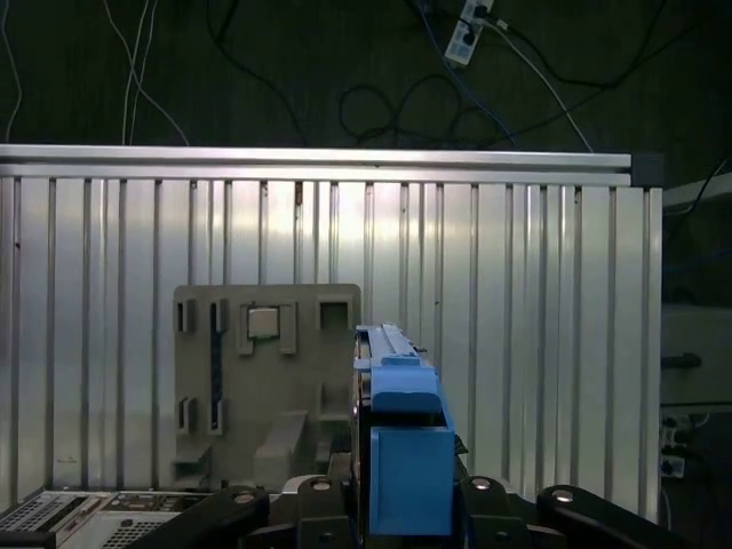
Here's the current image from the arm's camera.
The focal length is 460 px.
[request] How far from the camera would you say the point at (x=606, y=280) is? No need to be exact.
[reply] about 52 cm
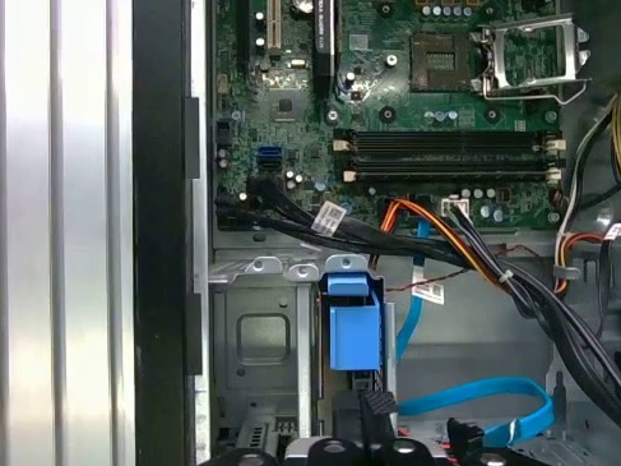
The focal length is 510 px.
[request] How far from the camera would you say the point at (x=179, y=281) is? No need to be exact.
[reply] about 19 cm
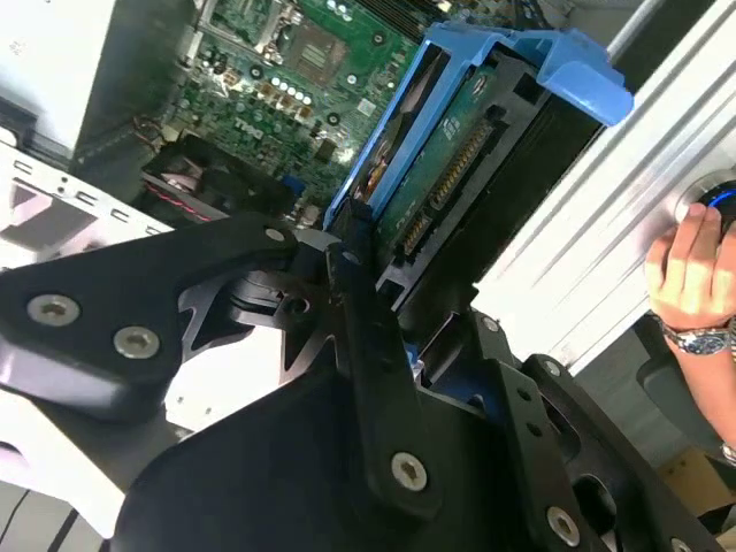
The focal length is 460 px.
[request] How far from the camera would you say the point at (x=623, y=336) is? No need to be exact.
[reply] about 161 cm
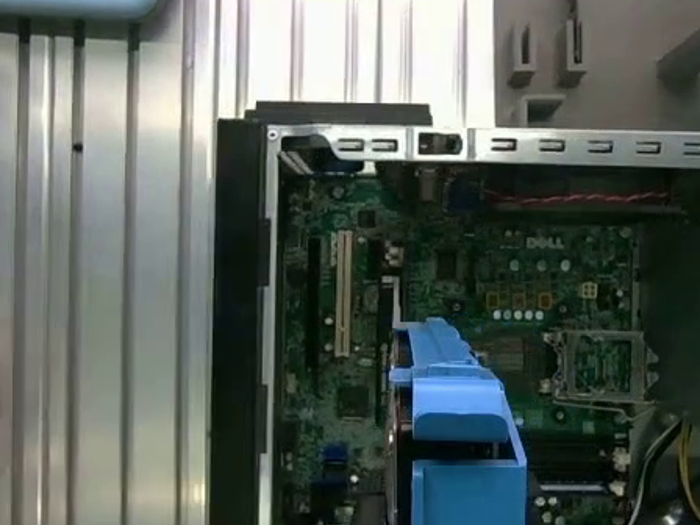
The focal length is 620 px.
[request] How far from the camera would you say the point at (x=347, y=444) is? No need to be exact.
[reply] about 43 cm
